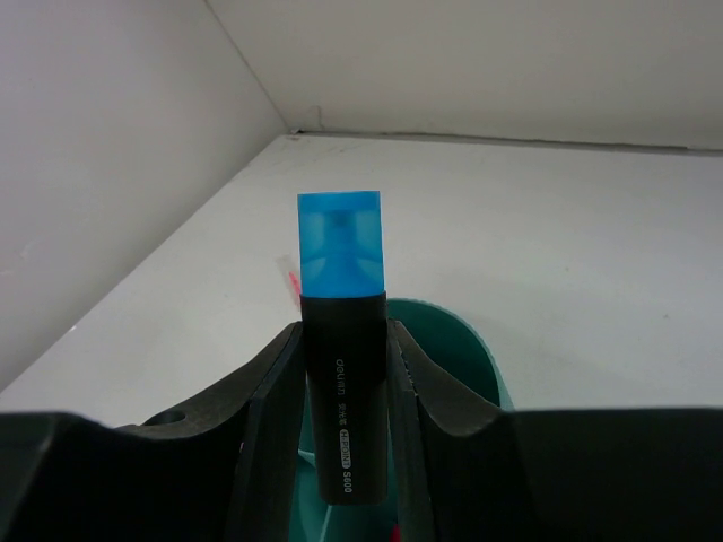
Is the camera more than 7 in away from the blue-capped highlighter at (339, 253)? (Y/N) N
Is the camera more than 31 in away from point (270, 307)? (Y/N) N
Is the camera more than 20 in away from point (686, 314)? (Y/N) N
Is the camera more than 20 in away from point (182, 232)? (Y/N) Y
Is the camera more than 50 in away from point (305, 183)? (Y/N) N
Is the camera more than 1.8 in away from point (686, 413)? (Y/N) N
